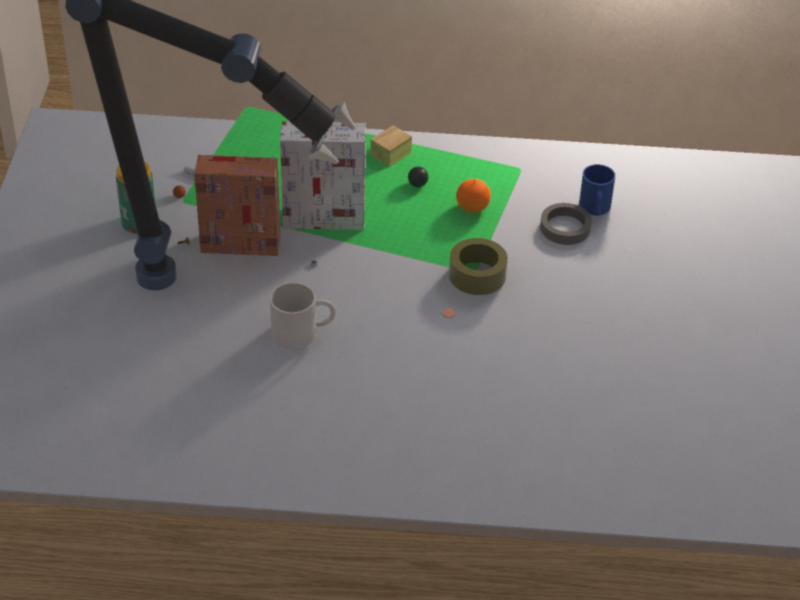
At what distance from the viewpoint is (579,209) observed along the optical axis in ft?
10.728

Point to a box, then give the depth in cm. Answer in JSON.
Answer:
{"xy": [323, 182], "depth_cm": 316.1}

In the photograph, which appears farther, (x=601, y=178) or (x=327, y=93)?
(x=327, y=93)

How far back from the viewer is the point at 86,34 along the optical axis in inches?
107.57

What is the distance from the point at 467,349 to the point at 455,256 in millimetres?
208

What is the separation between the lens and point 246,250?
317.6 centimetres

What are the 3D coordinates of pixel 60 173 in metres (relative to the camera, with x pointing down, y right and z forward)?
(-0.259, -0.695, 3.351)

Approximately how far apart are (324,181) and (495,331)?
1.467 feet

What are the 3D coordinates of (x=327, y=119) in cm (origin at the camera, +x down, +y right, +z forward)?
(-31.0, -12.5, 281.2)

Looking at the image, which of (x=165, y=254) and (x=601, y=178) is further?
(x=601, y=178)

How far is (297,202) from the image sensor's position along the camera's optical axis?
3.196 metres

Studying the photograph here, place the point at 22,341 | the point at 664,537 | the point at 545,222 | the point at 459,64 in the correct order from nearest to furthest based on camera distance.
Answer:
the point at 664,537 < the point at 22,341 < the point at 545,222 < the point at 459,64

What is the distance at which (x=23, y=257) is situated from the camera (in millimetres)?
3164

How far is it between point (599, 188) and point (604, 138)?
0.646 meters

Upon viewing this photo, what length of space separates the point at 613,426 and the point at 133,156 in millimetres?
974

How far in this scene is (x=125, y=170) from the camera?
2924 mm

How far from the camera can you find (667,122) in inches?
150.41

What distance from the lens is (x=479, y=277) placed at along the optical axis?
10.121 feet
